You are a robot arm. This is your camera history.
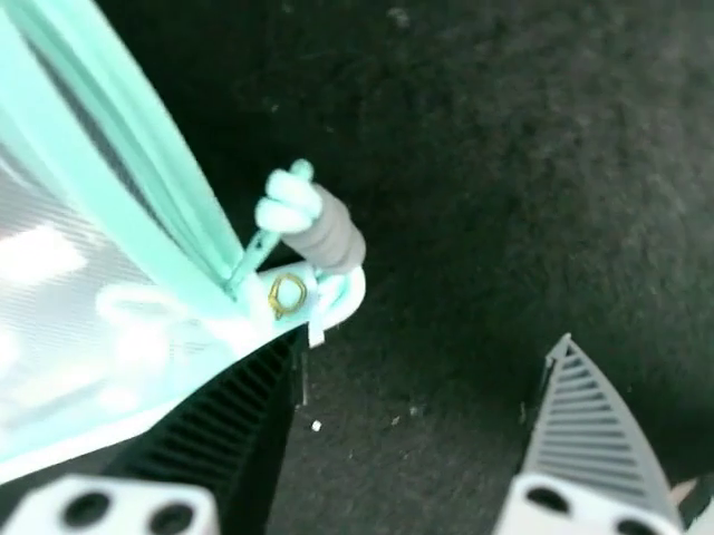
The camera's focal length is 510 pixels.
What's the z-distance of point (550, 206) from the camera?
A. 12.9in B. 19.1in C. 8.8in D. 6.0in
D
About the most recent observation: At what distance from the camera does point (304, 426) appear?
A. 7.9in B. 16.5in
A
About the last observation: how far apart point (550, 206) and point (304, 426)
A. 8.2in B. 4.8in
B
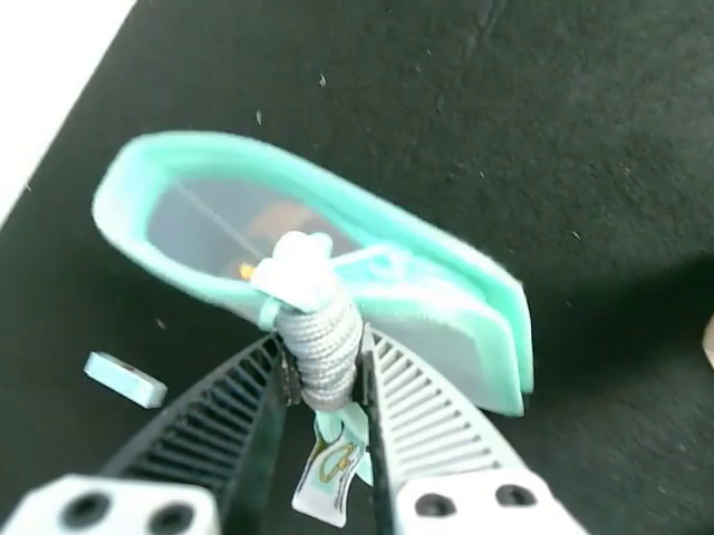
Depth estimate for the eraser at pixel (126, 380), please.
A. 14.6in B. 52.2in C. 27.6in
A
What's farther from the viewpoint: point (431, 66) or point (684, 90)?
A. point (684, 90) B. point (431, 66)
B
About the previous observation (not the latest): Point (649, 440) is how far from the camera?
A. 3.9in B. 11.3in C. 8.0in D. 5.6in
C
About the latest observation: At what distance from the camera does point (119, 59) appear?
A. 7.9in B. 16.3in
B
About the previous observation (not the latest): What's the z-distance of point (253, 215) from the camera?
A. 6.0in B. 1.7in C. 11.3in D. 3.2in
A
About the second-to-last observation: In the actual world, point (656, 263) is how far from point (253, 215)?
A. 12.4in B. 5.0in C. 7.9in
B
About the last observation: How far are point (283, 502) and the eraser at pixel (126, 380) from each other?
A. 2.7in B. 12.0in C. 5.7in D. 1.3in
C
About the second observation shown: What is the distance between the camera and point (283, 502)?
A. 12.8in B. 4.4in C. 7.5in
A
